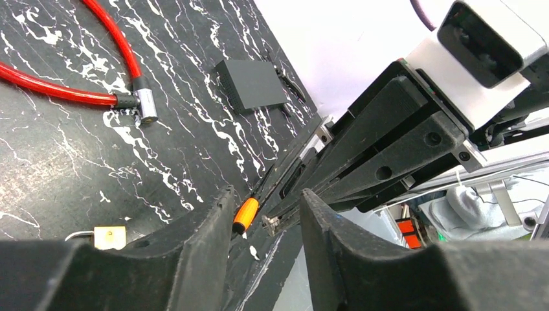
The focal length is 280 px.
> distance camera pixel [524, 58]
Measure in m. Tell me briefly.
The depth of pixel [524, 58] is 0.117 m.
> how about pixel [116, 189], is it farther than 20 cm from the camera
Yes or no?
Yes.
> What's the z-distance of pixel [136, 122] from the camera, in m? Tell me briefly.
Along the camera's viewing axis, pixel [136, 122] is 0.368 m out.
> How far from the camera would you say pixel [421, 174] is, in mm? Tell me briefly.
In this image, the depth of pixel [421, 174] is roughly 183 mm.
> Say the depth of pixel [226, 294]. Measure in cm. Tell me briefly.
The estimated depth of pixel [226, 294] from the camera is 38.8 cm.
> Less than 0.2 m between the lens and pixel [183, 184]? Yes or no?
No.
